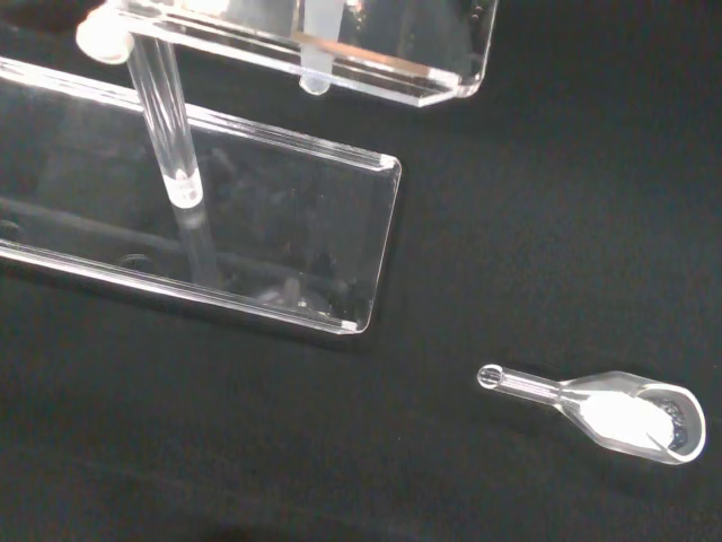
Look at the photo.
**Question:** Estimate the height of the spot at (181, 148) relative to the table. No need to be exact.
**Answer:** ~0.06 m

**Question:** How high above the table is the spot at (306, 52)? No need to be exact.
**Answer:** ~0.18 m

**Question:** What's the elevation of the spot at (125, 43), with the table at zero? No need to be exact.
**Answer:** ~0.15 m

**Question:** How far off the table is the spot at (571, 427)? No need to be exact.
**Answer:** ~0.00 m

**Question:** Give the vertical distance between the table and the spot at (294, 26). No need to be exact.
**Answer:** ~0.18 m

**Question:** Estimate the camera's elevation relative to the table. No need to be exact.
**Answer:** ~0.32 m

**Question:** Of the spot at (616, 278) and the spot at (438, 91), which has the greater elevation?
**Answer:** the spot at (438, 91)

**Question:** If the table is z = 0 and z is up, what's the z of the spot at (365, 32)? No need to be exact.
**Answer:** ~0.18 m

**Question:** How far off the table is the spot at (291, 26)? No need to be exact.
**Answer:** ~0.18 m

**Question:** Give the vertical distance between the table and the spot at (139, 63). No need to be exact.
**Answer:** ~0.12 m

